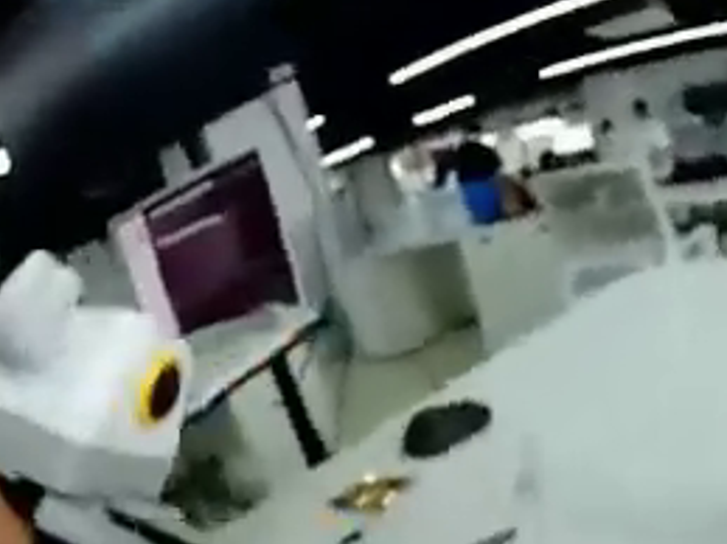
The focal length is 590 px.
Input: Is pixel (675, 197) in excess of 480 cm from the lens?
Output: no
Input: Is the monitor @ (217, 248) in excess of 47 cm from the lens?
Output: yes
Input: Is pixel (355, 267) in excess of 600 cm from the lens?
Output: no
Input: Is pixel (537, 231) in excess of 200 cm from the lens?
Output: yes
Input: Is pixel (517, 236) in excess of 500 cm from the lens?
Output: no
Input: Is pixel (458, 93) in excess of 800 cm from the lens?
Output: no
